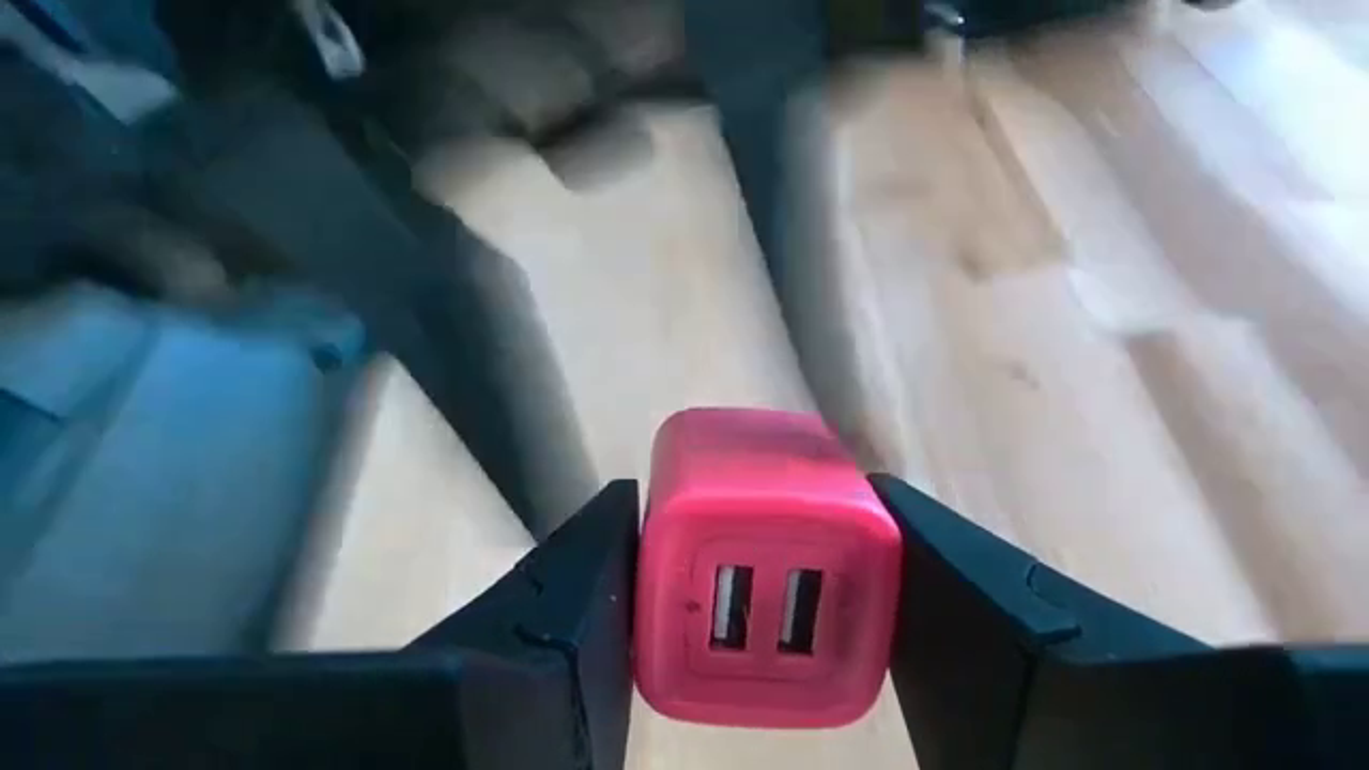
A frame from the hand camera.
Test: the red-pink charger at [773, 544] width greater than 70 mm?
No.
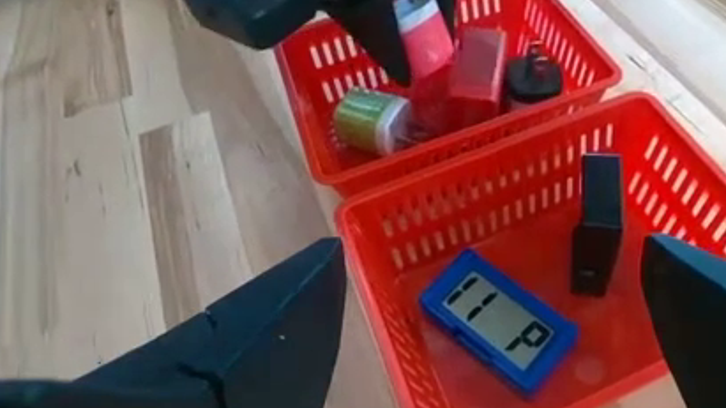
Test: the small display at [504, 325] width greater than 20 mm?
Yes.
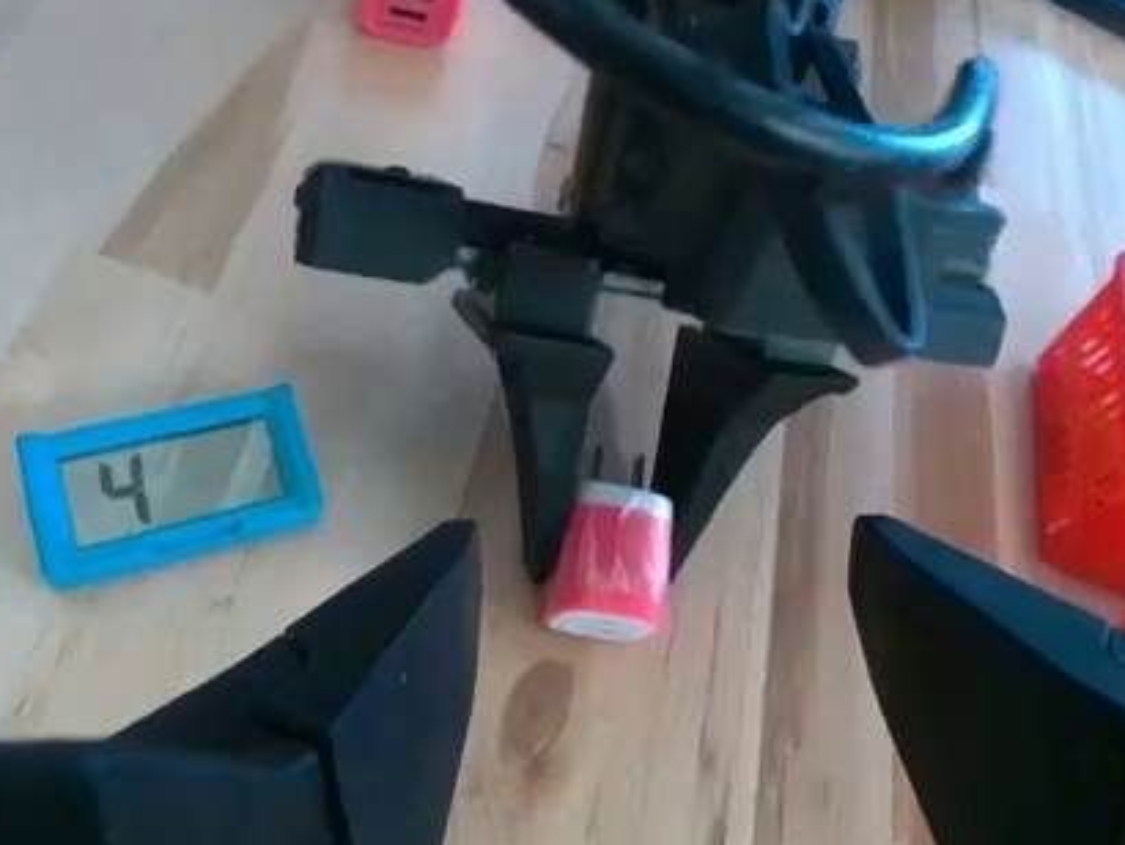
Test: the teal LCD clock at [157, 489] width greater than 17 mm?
Yes.
